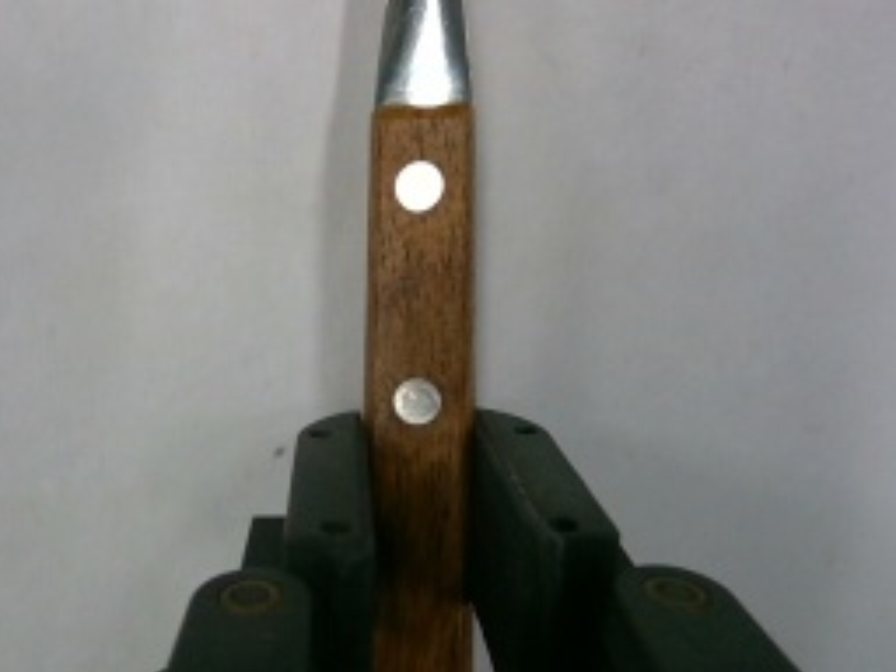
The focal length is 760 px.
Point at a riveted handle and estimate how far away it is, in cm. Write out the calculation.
Position in the image: (418, 264)
Opposite edges: (365, 419), (470, 420)
Apparent size = √((470 - 365)² + (420 - 419)²) = 105 px
Real size ≈ 1.2 cm
Depth = focal length · real size / apparent size = 760 · 1.2 / 105 = 8.7 cm
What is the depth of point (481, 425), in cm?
8.9
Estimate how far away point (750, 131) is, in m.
0.107
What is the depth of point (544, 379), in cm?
10.9
